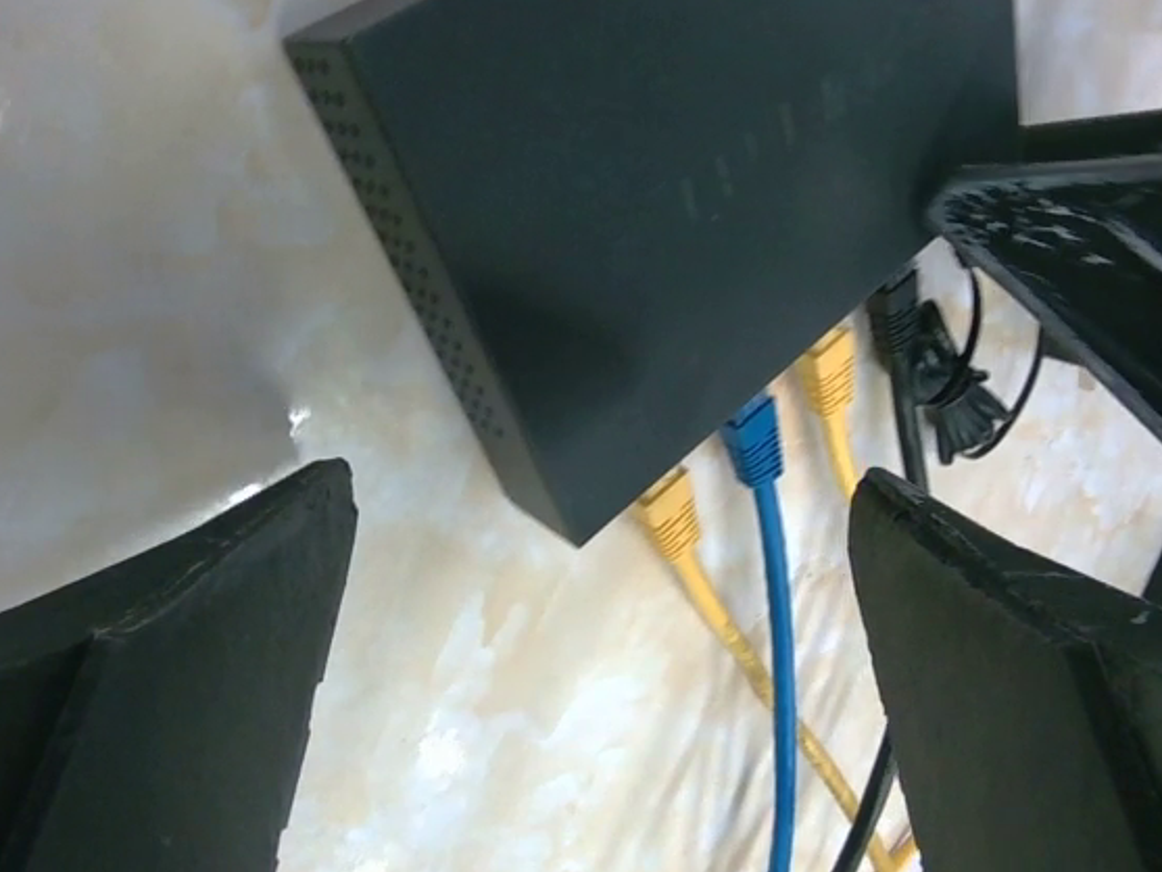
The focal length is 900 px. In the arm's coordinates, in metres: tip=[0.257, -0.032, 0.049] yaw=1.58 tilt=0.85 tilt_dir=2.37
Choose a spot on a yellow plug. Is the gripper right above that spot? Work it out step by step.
Yellow plug: at (827, 372)
Going straight down, the gripper lands at: (540, 462)
Gap right in the image ~ 0.092 m
Gap up in the image ~ -0.004 m
Image right, in the arm's axes = (cos(yaw), sin(yaw)) = (cos(1.58), sin(1.58)) = (-0.009, 1.000)
Image up, in the arm's axes = (-sin(yaw), cos(yaw)) = (-1.000, -0.009)
Move = gap right * image right + gap up * image up = 0.092 * (-0.009, 1.000) + (-0.004) * (-1.000, -0.009) = (0.003, 0.092) m
Goal = tip + move = (0.257, -0.032) + (0.003, 0.092) = (0.260, 0.060) m
Distance to move = sqrt(0.003**2 + 0.092**2) = 0.092 m
Lined up (within 0.02 m)? 0.092 >= 0.02, so no
